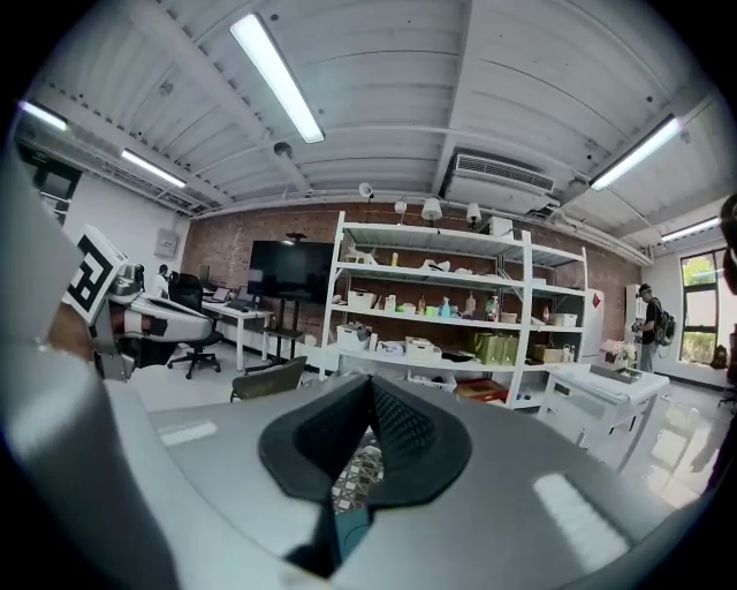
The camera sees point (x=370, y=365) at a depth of 2.12 m.
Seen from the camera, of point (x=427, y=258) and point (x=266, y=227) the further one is point (x=266, y=227).
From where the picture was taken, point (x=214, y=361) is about 1.69 m away.
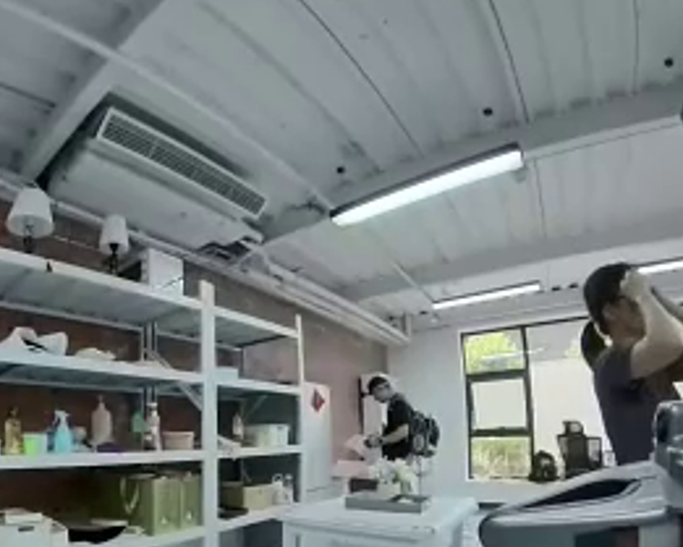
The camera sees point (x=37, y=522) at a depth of 0.94 m.
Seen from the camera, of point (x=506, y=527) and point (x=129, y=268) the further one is point (x=129, y=268).
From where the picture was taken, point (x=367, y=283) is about 5.00 m away.
